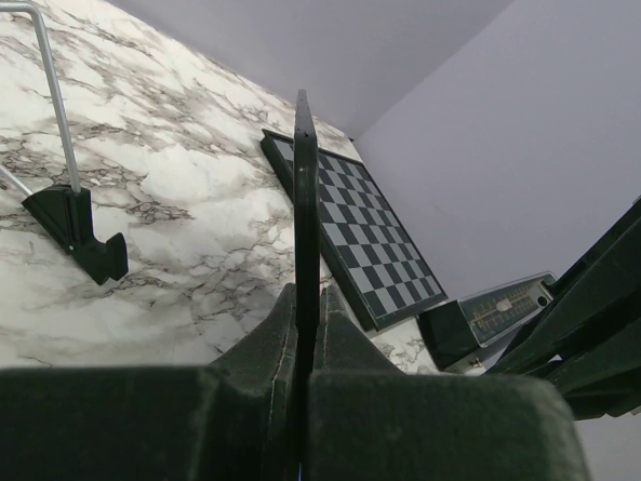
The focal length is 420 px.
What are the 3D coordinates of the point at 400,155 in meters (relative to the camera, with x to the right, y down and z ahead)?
(0.180, -0.192, 0.950)

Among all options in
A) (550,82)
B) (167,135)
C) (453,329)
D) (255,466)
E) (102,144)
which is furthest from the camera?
(550,82)

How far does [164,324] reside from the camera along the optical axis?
0.312 meters

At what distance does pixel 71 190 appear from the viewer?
0.885 feet

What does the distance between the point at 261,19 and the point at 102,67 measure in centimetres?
29.7

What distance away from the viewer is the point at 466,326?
604 millimetres

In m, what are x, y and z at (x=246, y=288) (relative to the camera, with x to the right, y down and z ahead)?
(-0.070, 0.045, 0.405)

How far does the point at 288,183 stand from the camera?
0.577 metres

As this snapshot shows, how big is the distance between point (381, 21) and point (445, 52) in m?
0.211

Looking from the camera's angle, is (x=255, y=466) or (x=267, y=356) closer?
(x=255, y=466)

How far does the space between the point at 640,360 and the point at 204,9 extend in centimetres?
64.2

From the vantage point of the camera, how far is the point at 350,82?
2.779ft

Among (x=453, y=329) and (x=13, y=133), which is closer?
(x=13, y=133)

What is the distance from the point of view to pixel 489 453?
2.9 cm

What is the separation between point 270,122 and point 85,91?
323 millimetres

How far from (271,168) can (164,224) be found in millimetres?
245

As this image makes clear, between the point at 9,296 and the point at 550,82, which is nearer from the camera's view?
the point at 9,296

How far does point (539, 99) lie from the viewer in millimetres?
786

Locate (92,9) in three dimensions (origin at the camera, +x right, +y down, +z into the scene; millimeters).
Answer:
(-261, -265, 487)

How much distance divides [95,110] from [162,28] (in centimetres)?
26.4

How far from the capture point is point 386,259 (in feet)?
2.132

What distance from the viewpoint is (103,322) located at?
0.915 ft

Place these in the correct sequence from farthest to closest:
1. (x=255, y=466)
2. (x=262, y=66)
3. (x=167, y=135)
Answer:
(x=262, y=66)
(x=167, y=135)
(x=255, y=466)
